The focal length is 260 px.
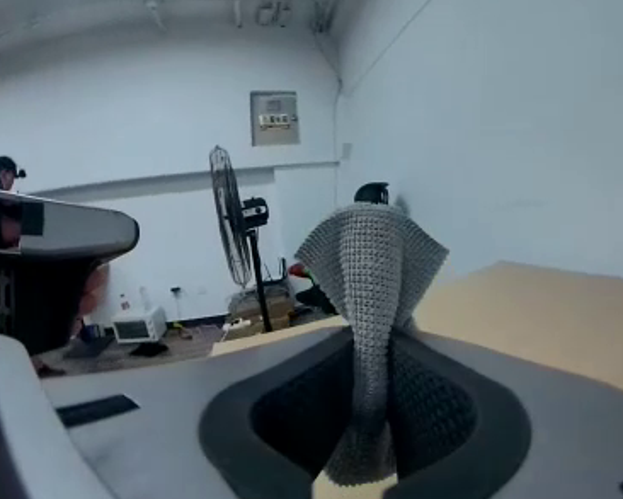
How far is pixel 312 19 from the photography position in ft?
6.888

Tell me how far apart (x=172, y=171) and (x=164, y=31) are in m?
1.439

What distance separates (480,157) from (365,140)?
1.224 meters

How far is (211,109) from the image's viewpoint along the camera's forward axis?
221.4 cm

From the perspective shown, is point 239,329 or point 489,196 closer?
point 489,196

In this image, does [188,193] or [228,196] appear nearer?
[228,196]

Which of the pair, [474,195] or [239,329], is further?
[239,329]

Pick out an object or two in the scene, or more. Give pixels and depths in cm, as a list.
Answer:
- grey knitted cloth [371, 285]: 9.9 cm

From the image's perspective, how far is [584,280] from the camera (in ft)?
1.592

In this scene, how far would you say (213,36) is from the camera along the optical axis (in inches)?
80.76

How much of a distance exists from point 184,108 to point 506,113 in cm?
257.4

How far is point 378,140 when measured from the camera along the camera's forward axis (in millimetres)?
1774

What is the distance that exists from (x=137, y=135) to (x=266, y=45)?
1.537 meters

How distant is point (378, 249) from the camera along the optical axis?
0.321 feet

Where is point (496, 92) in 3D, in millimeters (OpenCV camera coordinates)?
(728, -618, 739)

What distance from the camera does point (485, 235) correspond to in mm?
984

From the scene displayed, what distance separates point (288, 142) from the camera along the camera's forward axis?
238.9cm

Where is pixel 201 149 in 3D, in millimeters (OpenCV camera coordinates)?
(-1050, -888, 2274)
